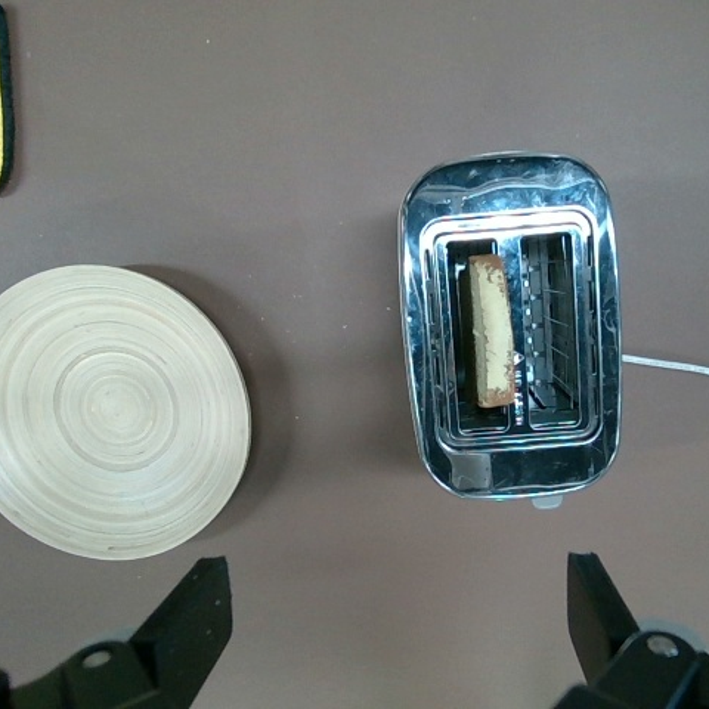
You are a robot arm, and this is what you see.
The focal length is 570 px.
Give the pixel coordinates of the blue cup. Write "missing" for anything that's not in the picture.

missing

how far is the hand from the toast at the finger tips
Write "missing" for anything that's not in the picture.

8.9 inches

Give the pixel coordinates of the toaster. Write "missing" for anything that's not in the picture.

<426, 356>

